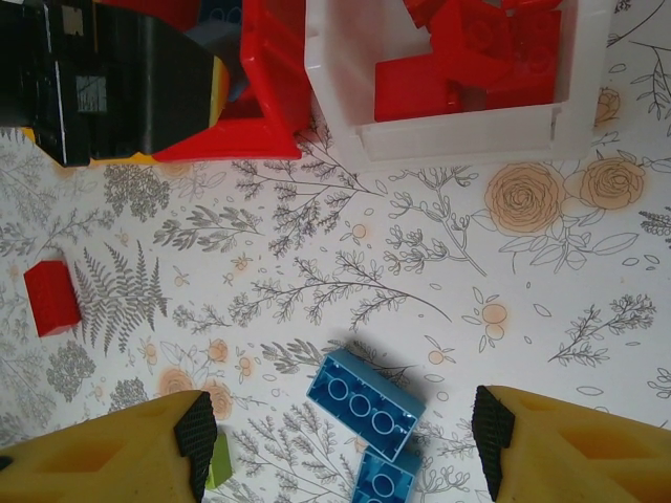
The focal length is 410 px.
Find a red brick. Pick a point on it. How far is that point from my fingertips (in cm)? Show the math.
Where the fingertips would meet: pixel (343, 407), depth ≈ 9.3 cm
Red brick: pixel (50, 297), depth ≈ 36.6 cm
Forward = object depth - fingertip depth = 36.6 - 9.3 = 27.3 cm
Right of the fingertips ≈ -26.1 cm
Down from the fingertips ≈ 0.6 cm
Distance = √(forward² + right² + down²) = √(27.3² + (-26.1)² + 0.6²) = 37.8 cm
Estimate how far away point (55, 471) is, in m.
0.061
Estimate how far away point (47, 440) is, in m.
0.068
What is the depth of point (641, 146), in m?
0.198
